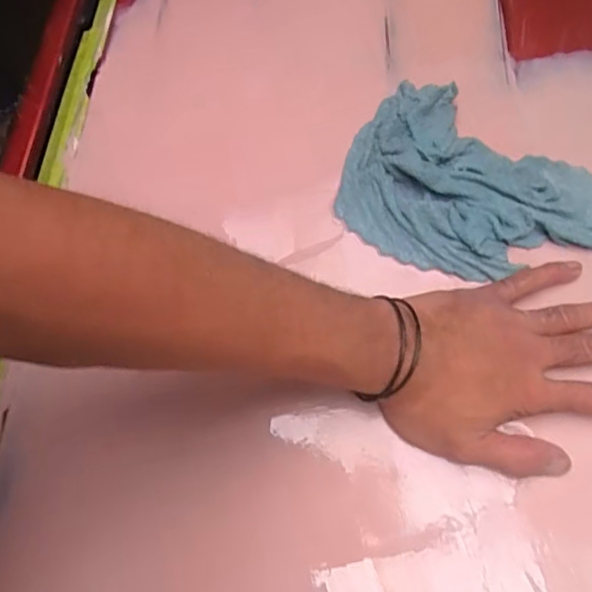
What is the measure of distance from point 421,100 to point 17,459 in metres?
0.405

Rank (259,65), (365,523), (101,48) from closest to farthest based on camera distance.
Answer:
(365,523)
(101,48)
(259,65)

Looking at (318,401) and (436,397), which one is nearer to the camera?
(436,397)

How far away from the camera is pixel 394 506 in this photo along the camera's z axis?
36.5 cm

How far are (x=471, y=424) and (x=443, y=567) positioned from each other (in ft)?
0.305

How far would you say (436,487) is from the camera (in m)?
0.362

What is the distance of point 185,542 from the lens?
390 millimetres

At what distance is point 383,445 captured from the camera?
37.0 centimetres

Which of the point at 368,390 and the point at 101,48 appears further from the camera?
the point at 101,48

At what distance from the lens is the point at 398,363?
12.99 inches

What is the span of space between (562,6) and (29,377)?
54.0 cm

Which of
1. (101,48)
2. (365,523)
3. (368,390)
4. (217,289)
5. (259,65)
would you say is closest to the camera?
(217,289)

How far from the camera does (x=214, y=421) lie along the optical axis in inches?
15.78

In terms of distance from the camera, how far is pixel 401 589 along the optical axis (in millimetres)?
353

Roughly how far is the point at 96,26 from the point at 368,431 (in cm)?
46.5

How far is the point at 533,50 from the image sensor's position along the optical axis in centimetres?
46.1

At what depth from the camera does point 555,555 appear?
0.343 metres

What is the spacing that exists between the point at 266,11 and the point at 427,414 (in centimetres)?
43.4

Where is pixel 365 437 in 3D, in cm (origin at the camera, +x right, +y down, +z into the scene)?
(4.8, 9.4, 37.3)

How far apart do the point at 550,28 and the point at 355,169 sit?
0.746ft

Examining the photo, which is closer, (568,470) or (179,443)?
(568,470)

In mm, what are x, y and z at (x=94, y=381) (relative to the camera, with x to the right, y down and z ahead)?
(-147, 61, 423)

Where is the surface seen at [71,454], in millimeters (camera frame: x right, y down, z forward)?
(-161, 113, 421)
